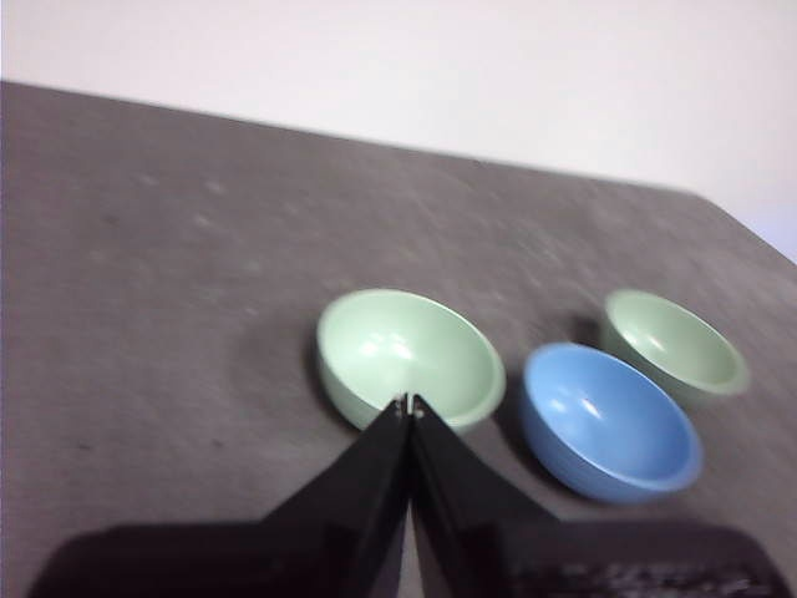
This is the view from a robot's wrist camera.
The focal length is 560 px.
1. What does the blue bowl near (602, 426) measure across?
roughly 0.13 m
